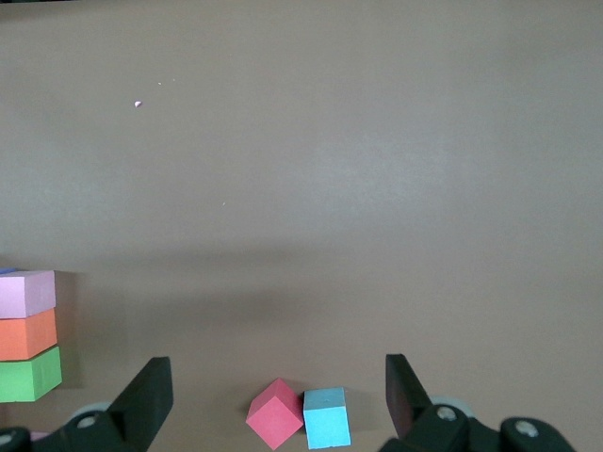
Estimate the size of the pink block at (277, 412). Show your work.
Real size ~ 7.7 cm
Endpoints: (256, 433), (296, 395)
Apparent size = sqrt((296 - 256)**2 + (433 - 395)**2) = 55 px
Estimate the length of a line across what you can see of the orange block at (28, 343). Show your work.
Real size ~ 5.9 cm
Endpoints: (23, 318), (31, 357)
Apparent size = sqrt((31 - 23)**2 + (357 - 318)**2) = 40 px
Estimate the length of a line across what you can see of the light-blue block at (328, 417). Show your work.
Real size ~ 6.2 cm
Endpoints: (304, 421), (347, 415)
Apparent size = sqrt((347 - 304)**2 + (421 - 415)**2) = 43 px
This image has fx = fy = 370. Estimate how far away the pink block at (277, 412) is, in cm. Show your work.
Distance = focal length * real size / apparent size = 370 * 7.7 / 55 = 51.8 cm
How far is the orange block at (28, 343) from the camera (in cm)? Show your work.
Distance = focal length * real size / apparent size = 370 * 5.9 / 40 = 54.6 cm
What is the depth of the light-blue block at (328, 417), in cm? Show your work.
Distance = focal length * real size / apparent size = 370 * 6.2 / 43 = 53.3 cm
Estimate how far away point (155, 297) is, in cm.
57.1
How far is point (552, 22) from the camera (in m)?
0.527
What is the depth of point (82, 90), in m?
0.556
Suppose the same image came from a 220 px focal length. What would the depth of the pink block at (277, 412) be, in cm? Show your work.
Distance = focal length * real size / apparent size = 220 * 7.7 / 55 = 30.8 cm
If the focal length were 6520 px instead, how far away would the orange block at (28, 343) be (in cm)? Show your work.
Distance = focal length * real size / apparent size = 6520 * 5.9 / 40 = 961.7 cm
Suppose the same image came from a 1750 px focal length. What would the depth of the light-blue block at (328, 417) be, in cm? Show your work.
Distance = focal length * real size / apparent size = 1750 * 6.2 / 43 = 252.3 cm
